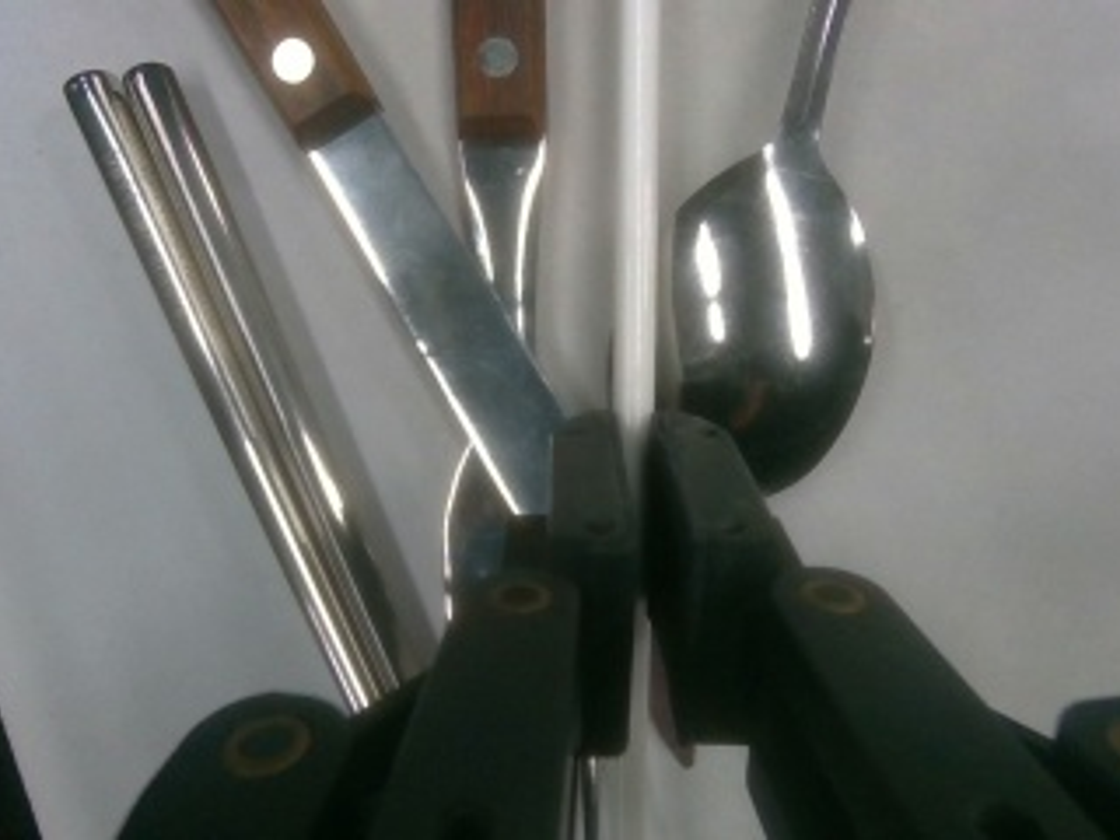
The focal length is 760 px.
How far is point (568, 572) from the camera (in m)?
0.074
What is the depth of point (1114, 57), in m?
0.122
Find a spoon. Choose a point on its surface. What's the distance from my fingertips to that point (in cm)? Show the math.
Where the fingertips would meet: at (626, 465), depth ≈ 11.2 cm
Spoon: at (771, 271), depth ≈ 11.0 cm
Forward = object depth − fingertip depth = 11.0 − 11.2 = -0.2 cm
Right of the fingertips ≈ 2.1 cm
Down from the fingertips ≈ -2.8 cm
Total distance = √(forward² + right² + down²) = √((-0.2)² + 2.1² + (-2.8)²) = 3.5 cm
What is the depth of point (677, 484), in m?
0.082
